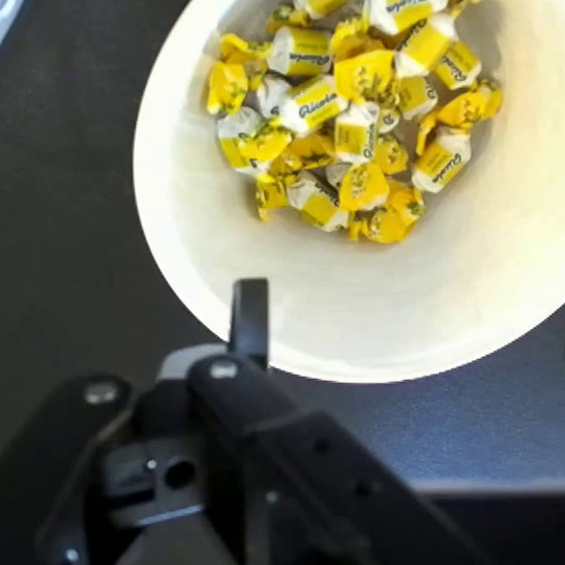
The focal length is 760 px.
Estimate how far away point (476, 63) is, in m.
0.27
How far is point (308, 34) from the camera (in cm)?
25.5
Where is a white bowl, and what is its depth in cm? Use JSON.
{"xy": [563, 115], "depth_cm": 26.1}
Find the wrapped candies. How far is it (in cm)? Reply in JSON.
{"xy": [367, 75], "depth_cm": 25.3}
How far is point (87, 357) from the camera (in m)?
0.33
